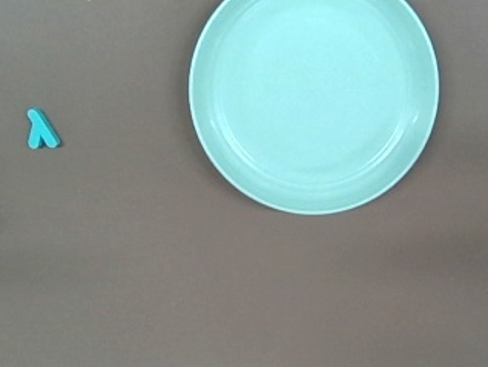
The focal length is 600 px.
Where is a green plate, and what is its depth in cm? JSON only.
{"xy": [316, 88], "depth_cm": 49.0}
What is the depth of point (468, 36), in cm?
48.5
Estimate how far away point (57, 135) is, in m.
0.498
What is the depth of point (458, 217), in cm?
53.9
